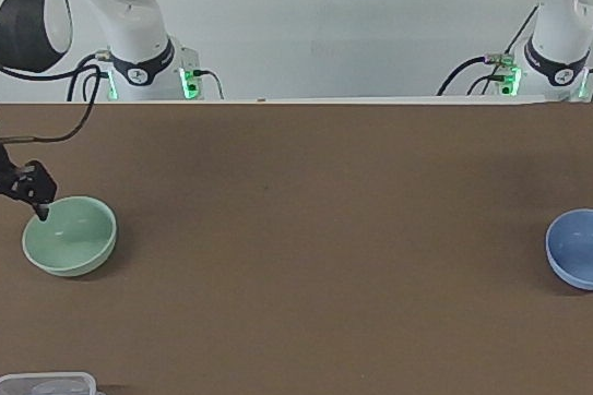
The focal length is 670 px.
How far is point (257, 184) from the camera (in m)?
1.135
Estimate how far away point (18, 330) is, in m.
0.968
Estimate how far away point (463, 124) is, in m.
1.226
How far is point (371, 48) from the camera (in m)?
1.932
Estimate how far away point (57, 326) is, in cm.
97.1
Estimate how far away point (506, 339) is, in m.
0.972
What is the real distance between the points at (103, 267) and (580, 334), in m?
0.718
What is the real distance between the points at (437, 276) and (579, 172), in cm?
33.6
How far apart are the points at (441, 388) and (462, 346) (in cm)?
7.3
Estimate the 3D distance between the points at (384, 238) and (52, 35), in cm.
55.8
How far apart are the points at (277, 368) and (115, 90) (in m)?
0.737
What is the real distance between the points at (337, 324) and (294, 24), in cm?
113.1
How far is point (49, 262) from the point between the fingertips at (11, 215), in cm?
10.7
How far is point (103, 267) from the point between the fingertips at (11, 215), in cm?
14.9
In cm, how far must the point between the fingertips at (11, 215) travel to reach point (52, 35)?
31.0
